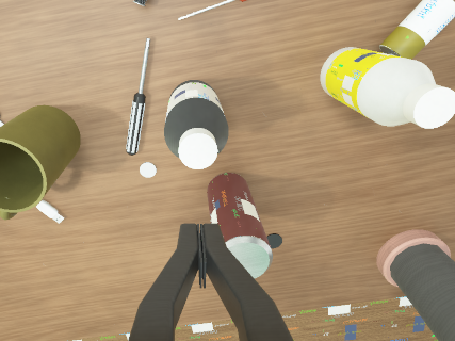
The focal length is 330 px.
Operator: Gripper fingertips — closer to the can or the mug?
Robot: the can
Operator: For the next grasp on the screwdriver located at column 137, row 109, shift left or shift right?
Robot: left
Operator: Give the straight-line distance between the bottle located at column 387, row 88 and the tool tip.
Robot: roughly 0.193 metres
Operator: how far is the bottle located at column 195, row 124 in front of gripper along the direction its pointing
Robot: roughly 0.103 metres
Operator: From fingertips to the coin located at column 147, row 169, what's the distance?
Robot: roughly 0.234 metres
